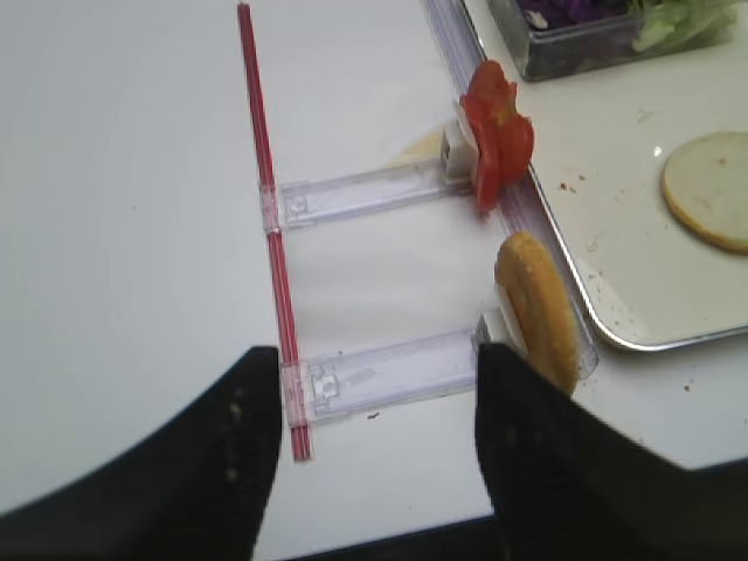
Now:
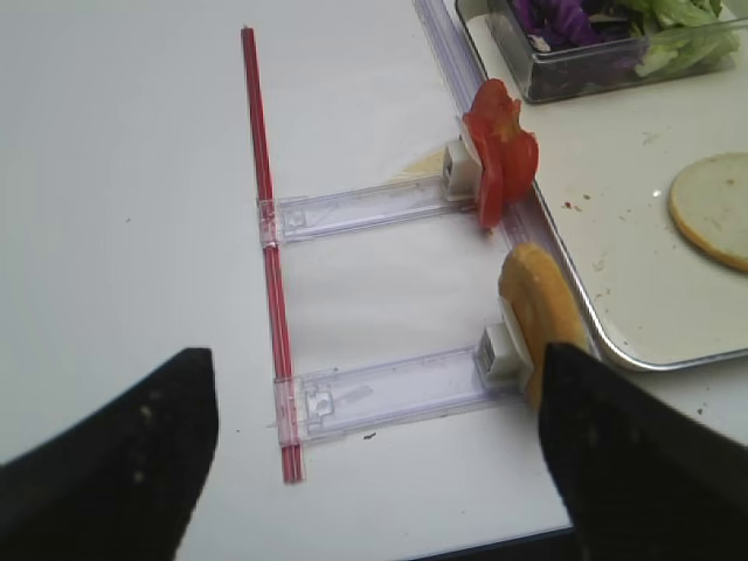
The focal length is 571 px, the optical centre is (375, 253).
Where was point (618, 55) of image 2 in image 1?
[615, 31]
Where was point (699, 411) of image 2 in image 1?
[686, 388]
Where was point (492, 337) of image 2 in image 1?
[488, 321]
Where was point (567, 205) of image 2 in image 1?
[562, 186]
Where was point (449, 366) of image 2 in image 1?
[448, 348]
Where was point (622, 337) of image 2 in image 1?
[613, 317]
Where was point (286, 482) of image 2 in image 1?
[296, 460]
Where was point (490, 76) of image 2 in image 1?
[487, 57]
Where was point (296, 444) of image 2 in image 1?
[304, 425]
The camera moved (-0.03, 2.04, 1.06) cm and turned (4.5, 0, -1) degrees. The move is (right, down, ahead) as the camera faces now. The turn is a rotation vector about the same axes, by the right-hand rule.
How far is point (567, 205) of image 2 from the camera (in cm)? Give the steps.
Same point in image 1: (562, 186)
Lens distortion: small
With the camera's turn undone = (562, 186) rotated by (-4.5, 0, 1) degrees = (562, 234)
Parallax in y = 234 - 205 = 29 px
Pixels from centre = 234 - 253 = -19 px
Depth = (focal length × move down - pixels from centre × move ahead) / parallax = (571 × 2.04 - (-19) × 1.06) / 29 = (1164.84 - (-20.14)) / 29 = 1184.98 / 29 = 40.9 cm
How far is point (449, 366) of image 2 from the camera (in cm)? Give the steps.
Same point in image 1: (448, 348)
Lens distortion: small
With the camera's turn undone = (448, 348) rotated by (-4.5, 0, 1) degrees = (447, 396)
Parallax in y = 396 - 366 = 30 px
Pixels from centre = 396 - 253 = 143 px
Depth = (focal length × move down - pixels from centre × move ahead) / parallax = (571 × 2.04 - 143 × 1.06) / 30 = (1164.84 - 151.58) / 30 = 1013.26 / 30 = 33.8 cm
